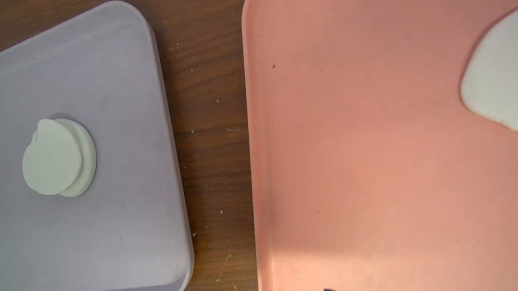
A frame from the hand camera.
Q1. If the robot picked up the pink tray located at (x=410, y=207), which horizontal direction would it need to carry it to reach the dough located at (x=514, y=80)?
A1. right

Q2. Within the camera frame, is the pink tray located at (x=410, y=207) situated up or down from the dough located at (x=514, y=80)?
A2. down

